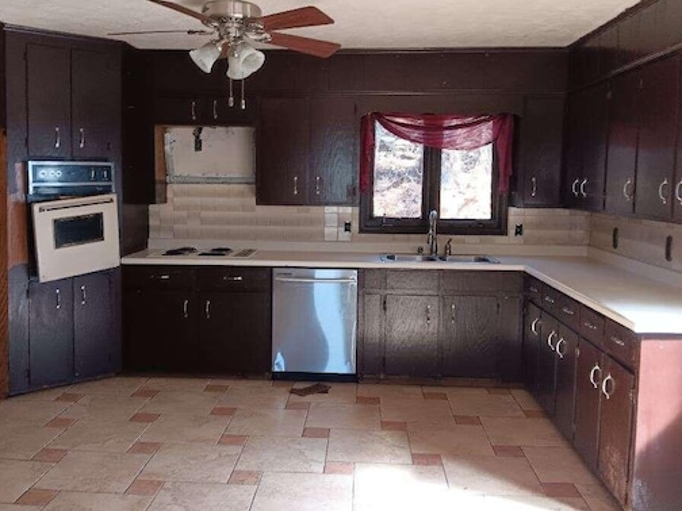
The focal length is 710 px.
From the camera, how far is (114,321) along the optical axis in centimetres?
505

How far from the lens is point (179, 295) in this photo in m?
5.08

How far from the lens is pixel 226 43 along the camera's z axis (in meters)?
3.17

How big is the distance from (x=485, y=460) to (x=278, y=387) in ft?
5.58

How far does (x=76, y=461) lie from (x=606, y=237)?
3.80 metres

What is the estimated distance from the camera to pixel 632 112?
12.8 feet

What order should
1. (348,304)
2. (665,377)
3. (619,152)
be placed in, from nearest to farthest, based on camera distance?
(665,377), (619,152), (348,304)

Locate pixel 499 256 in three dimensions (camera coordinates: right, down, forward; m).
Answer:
(1.22, 0.00, 5.46)

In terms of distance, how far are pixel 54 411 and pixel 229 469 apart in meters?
1.44

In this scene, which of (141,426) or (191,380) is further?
(191,380)

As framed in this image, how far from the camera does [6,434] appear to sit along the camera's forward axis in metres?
3.99

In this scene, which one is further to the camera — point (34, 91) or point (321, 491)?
point (34, 91)

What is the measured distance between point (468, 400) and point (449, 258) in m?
1.07

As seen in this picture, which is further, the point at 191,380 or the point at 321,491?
the point at 191,380

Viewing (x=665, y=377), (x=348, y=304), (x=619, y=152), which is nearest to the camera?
(x=665, y=377)

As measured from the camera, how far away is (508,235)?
5510mm

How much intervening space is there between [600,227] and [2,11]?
14.0 ft

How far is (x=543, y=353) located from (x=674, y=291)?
2.88 feet

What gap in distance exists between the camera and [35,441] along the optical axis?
153 inches

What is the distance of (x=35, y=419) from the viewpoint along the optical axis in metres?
4.22

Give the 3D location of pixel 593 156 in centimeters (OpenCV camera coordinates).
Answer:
(161, -64, 454)

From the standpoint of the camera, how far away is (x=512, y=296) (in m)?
4.98

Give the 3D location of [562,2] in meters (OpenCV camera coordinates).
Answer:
(1.18, -1.36, 3.77)
